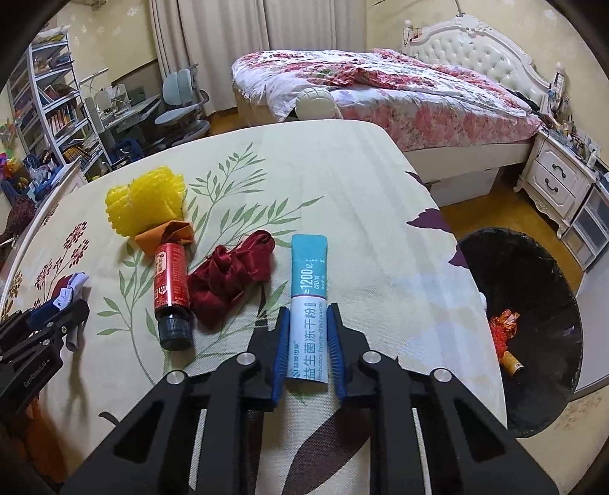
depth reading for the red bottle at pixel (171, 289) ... 11.7 cm
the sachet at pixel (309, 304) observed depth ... 12.1 cm
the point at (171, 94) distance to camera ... 161.1 cm
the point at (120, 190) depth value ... 14.6 cm
